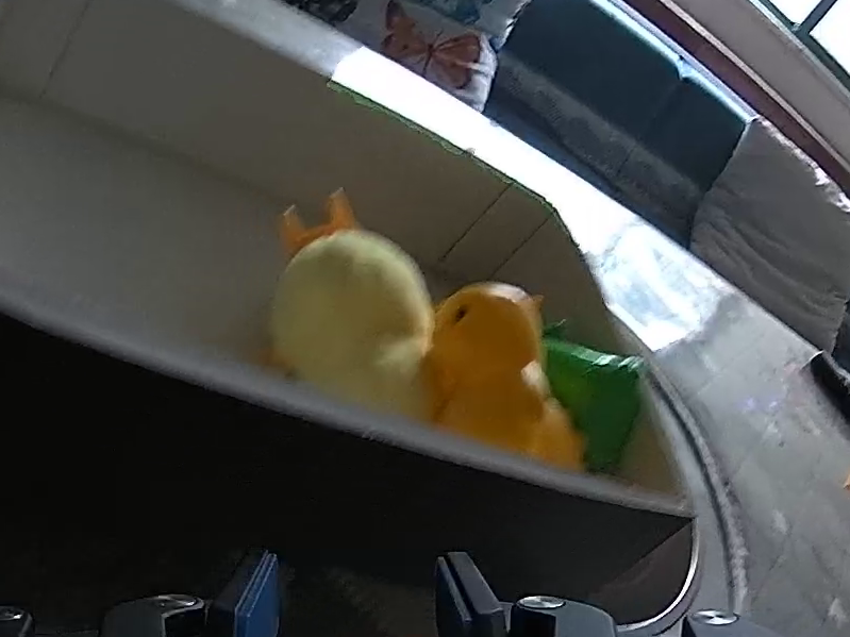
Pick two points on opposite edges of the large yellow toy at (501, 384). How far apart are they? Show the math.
Physical size ~ 3.5 cm
Endpoints: (437, 405), (542, 371)
Size in the image = sqrt((542 - 437)**2 + (405 - 371)**2) = 110 px
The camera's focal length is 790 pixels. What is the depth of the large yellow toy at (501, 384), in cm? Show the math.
Depth = focal length * physical size / size in the image = 790 * 3.5 / 110 = 25.1 cm
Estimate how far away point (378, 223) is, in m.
0.37
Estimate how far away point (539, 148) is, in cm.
173.0
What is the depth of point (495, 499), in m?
0.22
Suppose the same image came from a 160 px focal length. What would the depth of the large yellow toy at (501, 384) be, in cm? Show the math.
Depth = focal length * physical size / size in the image = 160 * 3.5 / 110 = 5.1 cm
